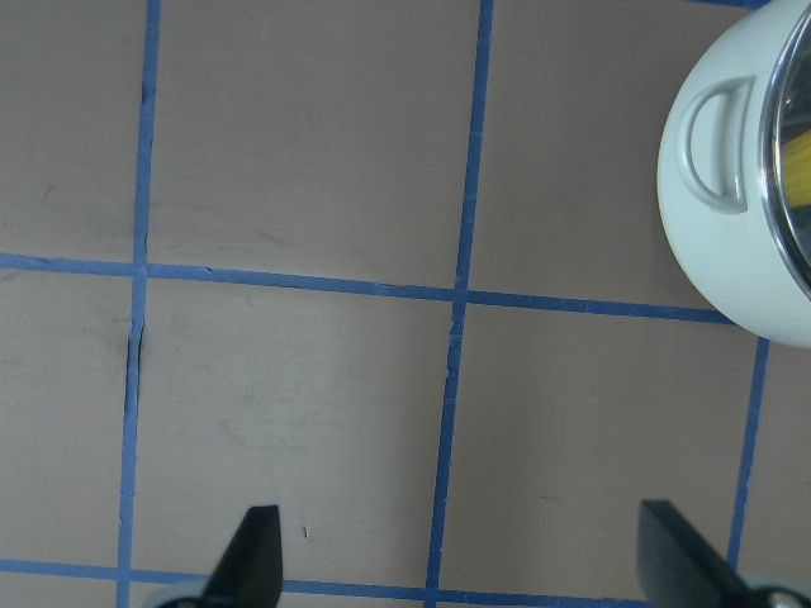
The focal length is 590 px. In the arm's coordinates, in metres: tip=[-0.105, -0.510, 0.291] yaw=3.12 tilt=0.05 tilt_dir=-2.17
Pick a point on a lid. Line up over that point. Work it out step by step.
Lid: at (792, 221)
Going straight down, the gripper lands at: (415, 356)
Gap right in the image ≈ 0.195 m
Gap up in the image ≈ 0.091 m
Image right, in the arm's axes = (cos(yaw), sin(yaw)) = (cos(3.12), sin(3.12)) = (-1.000, 0.022)
Image up, in the arm's axes = (-sin(yaw), cos(yaw)) = (-0.022, -1.000)
Move = gap right × image right + gap up × image up = 0.195 × (-1.000, 0.022) + 0.091 × (-0.022, -1.000) = (-0.197, -0.087) m
Goal = tip + move = (-0.105, -0.510) + (-0.197, -0.087) = (-0.302, -0.597) m
Distance to move = √((-0.197)² + (-0.087)²) = 0.215 m
Lined up before the move (within 0.02 m)? 0.215 ≥ 0.02, so no
